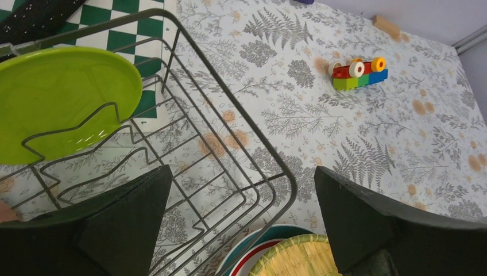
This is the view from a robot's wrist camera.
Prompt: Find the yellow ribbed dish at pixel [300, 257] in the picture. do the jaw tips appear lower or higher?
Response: higher

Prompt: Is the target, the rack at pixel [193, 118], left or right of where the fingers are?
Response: left

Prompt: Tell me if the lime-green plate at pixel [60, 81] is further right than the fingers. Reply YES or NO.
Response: NO

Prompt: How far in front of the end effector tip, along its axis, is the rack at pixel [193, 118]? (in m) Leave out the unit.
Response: 0.173

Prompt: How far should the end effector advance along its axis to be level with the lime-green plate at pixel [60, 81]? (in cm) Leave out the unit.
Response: 8.2

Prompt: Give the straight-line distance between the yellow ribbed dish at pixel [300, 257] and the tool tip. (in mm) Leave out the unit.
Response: 217

